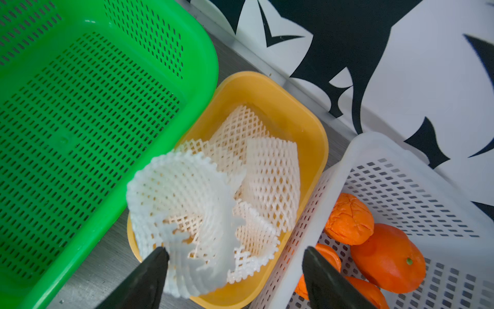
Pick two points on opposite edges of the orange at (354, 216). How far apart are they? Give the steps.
Physical size ~ 5.6 cm
Edge pixels: (342, 242), (362, 202)
Apparent size = sqrt((362 - 342)**2 + (242 - 202)**2) = 45 px
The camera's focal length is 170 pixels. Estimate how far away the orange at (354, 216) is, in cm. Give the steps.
Distance from the camera = focal length * physical size / apparent size = 170 * 5.6 / 45 = 21.2 cm
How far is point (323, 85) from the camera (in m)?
0.300
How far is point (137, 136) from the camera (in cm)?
24.4
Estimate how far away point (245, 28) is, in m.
0.295
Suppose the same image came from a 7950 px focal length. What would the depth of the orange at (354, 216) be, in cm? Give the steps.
Distance from the camera = focal length * physical size / apparent size = 7950 * 5.6 / 45 = 989.3 cm
